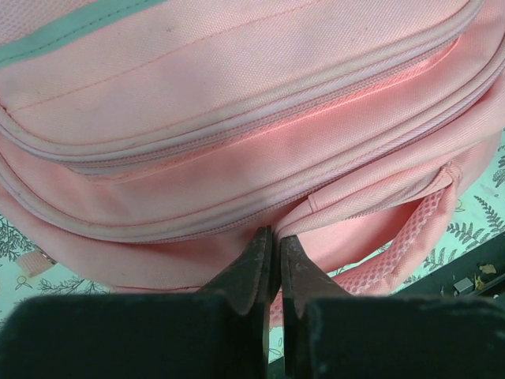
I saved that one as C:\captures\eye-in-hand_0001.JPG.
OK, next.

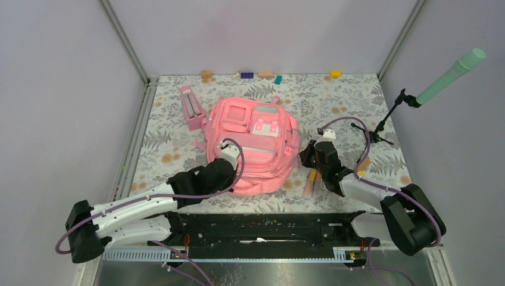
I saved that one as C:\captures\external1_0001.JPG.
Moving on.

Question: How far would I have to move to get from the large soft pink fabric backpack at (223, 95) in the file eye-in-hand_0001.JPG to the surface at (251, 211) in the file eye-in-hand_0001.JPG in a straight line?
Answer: approx. 45 mm

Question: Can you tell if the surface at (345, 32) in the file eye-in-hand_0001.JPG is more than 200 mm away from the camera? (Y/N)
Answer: N

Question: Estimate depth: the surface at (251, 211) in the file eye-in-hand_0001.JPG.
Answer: approx. 132 mm

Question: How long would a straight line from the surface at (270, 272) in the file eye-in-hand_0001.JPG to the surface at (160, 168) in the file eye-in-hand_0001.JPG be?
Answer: approx. 64 mm

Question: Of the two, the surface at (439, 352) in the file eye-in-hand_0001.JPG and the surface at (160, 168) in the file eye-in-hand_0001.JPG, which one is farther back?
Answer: the surface at (160, 168) in the file eye-in-hand_0001.JPG

